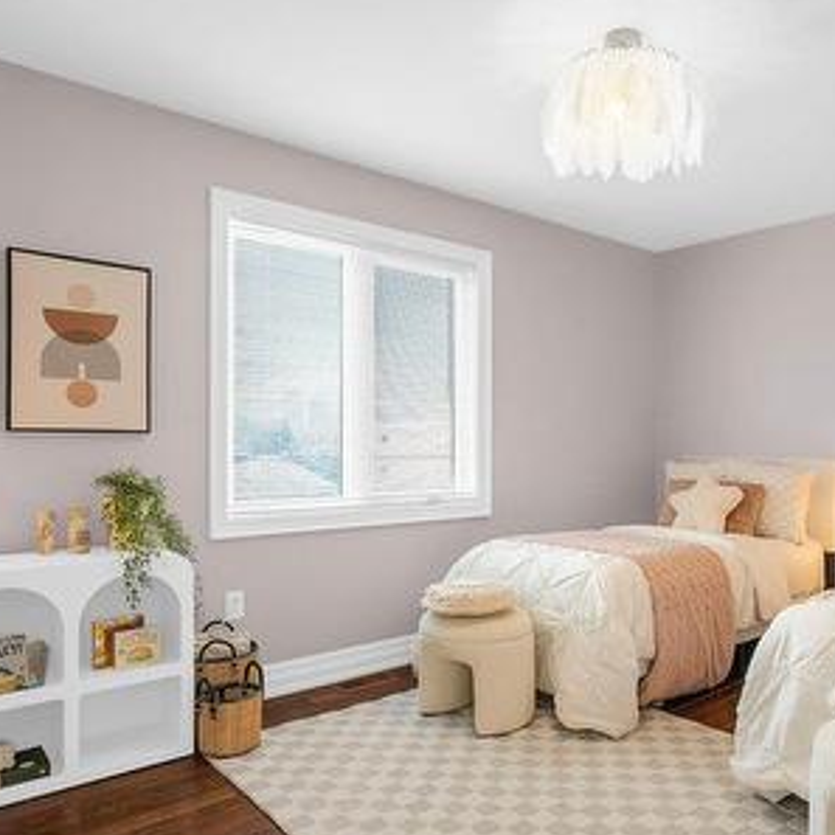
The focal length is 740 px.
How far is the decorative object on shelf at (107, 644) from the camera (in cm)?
269.9
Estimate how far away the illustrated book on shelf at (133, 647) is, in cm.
273.6
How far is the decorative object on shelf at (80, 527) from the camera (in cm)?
270.7
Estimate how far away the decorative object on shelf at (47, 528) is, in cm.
265.0
